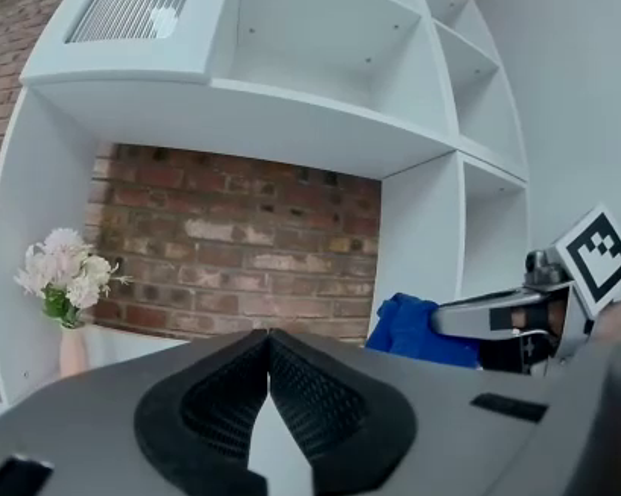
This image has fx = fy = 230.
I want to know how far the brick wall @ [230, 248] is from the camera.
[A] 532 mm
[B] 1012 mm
[A]
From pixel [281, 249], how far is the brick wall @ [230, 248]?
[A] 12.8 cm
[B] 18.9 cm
[A]
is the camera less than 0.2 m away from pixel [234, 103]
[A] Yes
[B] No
[B]
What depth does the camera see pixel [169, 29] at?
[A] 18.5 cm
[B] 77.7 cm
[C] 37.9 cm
[A]
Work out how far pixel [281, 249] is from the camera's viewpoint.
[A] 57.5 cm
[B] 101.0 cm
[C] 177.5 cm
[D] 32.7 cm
[A]
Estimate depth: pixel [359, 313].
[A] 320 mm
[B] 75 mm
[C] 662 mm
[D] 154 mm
[C]
